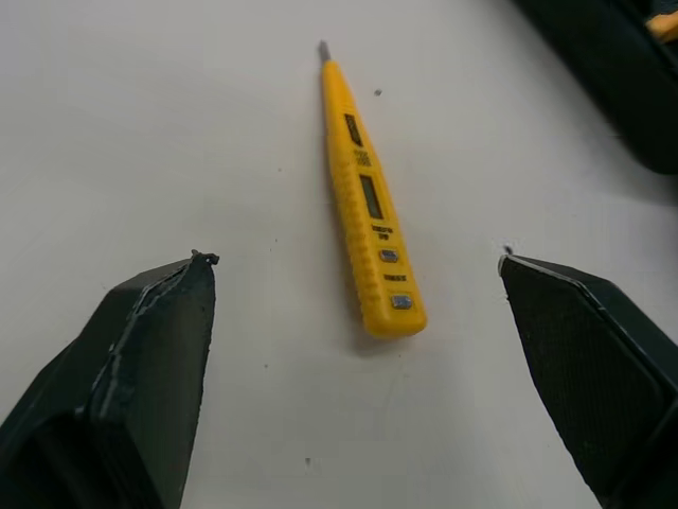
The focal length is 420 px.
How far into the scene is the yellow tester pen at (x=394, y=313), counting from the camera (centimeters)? 12.4 centimeters
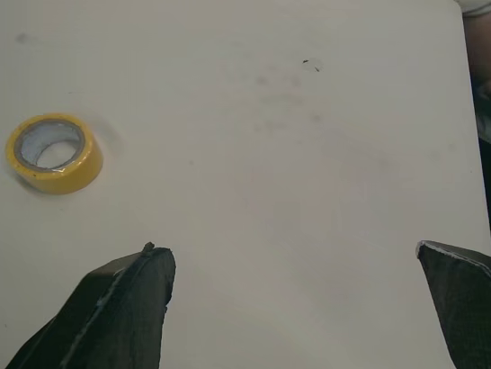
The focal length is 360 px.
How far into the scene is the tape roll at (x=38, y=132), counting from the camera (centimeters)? 20.7 centimeters
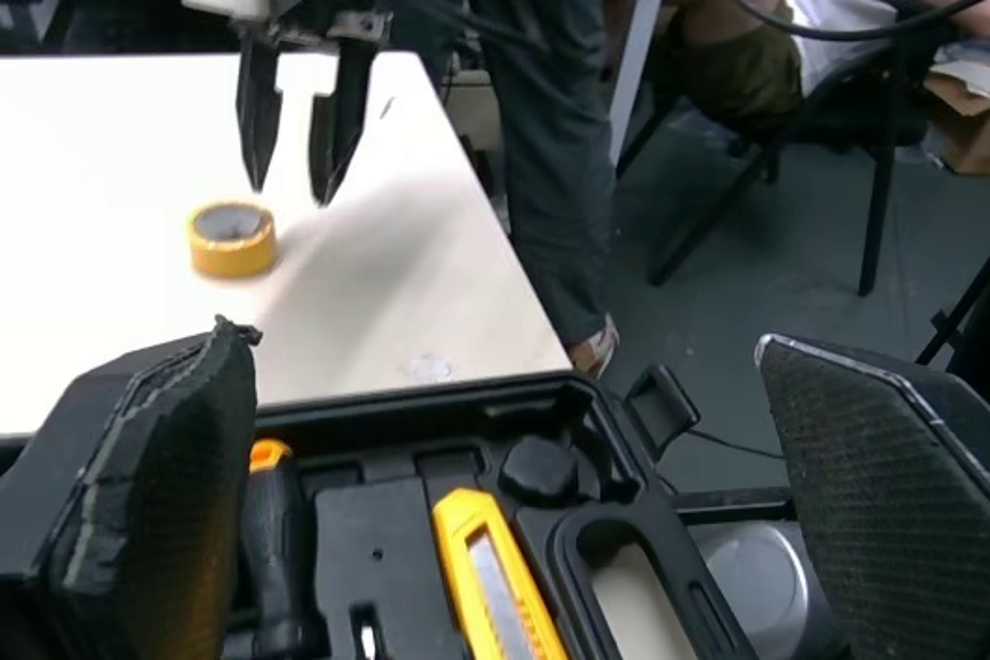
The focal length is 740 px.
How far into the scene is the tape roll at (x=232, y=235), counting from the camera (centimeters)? 41.3 centimeters
